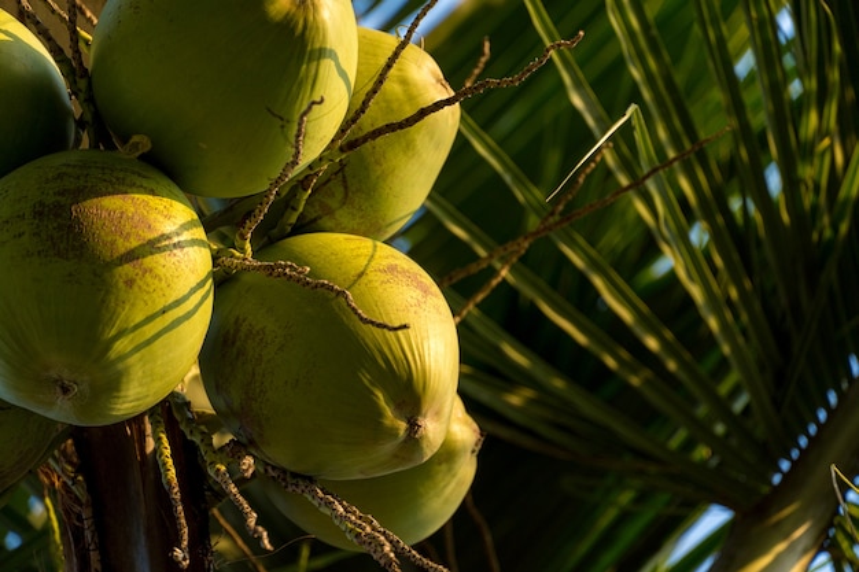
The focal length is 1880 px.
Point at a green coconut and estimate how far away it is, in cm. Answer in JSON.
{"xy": [334, 360], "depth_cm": 144.7}
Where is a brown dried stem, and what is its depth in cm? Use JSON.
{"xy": [373, 135], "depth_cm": 149.4}
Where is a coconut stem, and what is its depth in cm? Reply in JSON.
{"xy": [464, 95], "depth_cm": 144.9}
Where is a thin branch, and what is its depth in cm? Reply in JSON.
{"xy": [302, 281], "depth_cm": 142.7}
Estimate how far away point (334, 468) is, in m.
1.492
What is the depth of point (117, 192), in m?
1.397
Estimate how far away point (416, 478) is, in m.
1.651
